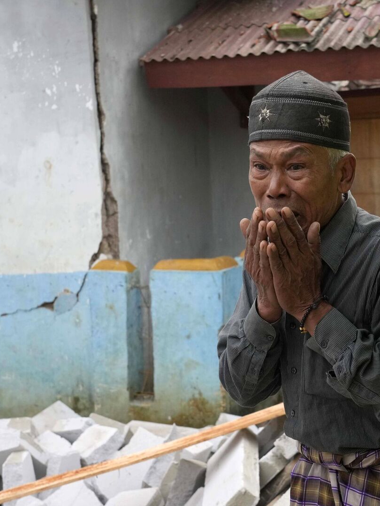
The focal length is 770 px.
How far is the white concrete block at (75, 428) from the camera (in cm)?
568.8
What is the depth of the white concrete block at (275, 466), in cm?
410.5
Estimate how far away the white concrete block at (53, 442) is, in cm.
542.6
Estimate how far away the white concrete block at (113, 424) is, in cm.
594.9
